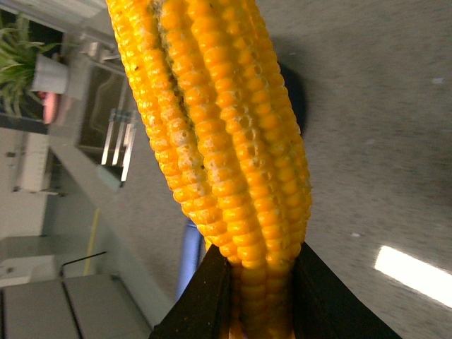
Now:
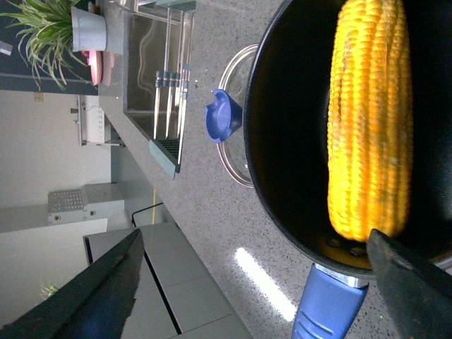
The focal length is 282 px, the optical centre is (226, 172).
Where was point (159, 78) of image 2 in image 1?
[113, 114]
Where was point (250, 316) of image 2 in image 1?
[170, 285]
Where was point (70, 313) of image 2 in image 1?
on the gripper
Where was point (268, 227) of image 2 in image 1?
hidden
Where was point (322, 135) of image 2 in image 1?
hidden
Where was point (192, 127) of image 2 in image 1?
[138, 147]
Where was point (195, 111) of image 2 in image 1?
[141, 135]
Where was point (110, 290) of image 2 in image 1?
on the gripper
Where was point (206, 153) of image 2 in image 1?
[147, 165]
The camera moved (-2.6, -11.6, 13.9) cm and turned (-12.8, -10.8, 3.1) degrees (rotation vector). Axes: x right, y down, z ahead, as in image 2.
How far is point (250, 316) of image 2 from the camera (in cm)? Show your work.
Match in image 1: (170, 285)
Lens distortion: small
Corrected for the turn = (170, 285) rotated by (12.8, 10.8, -3.1) degrees = (230, 217)
Disparity in y = 217 - 316 = -99 px
Pixels from centre = 217 - 172 = 45 px
Depth = (focal length * move down - pixels from centre * move ahead) / disparity = (282 * (-11.6) - 45 * 13.9) / (-99) = (-3271.2 - 625.5) / (-99) = -3896.7 / (-99) = 39.4 cm
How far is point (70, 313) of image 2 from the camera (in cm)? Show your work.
Match in image 1: it moves with the camera, so can't triangulate
Estimated depth ~ 6.1 cm
